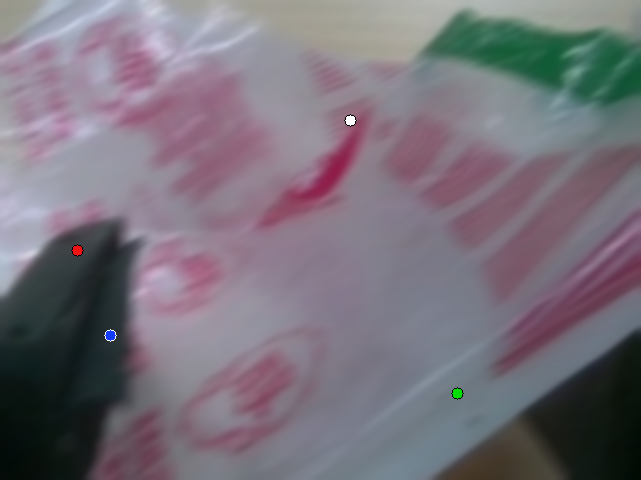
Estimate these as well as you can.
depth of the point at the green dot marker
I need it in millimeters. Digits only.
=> 69
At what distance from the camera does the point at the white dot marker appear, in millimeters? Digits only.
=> 121
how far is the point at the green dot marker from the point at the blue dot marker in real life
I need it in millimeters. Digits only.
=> 40
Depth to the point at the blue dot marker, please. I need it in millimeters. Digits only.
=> 78
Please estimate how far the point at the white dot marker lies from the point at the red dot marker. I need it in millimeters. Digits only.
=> 58
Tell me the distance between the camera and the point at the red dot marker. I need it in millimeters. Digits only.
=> 82
